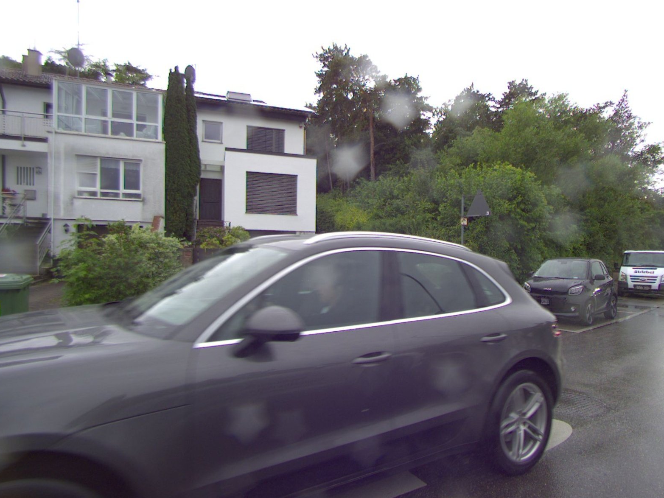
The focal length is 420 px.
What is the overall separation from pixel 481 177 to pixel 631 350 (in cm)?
936

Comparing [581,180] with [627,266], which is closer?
[627,266]

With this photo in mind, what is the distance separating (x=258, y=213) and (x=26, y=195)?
10005 mm

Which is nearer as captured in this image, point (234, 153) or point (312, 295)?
point (312, 295)

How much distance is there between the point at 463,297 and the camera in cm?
273

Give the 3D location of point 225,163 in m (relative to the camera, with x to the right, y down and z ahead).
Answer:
(-4.56, -3.54, 18.55)

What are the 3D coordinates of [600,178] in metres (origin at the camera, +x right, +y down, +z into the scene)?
(13.96, -3.50, 20.69)

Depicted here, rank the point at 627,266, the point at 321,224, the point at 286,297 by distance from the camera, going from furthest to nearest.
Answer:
1. the point at 321,224
2. the point at 627,266
3. the point at 286,297

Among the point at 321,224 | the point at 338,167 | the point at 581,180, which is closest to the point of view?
the point at 581,180

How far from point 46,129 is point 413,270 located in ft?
60.5

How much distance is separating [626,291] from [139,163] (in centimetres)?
2060

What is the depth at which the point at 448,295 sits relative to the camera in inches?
101

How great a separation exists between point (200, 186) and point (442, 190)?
39.0ft

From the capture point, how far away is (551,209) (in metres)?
16.3

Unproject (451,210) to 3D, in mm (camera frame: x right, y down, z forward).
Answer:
(4221, -1309, 14445)

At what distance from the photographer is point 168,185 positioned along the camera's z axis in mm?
17978

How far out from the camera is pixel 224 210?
61.0 ft

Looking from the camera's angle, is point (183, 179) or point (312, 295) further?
point (183, 179)

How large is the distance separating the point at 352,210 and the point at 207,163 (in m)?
7.44

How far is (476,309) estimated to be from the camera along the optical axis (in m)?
3.25

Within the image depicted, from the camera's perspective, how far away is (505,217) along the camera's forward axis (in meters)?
13.6

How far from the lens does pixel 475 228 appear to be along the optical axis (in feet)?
44.2

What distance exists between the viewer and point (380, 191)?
24.6 meters
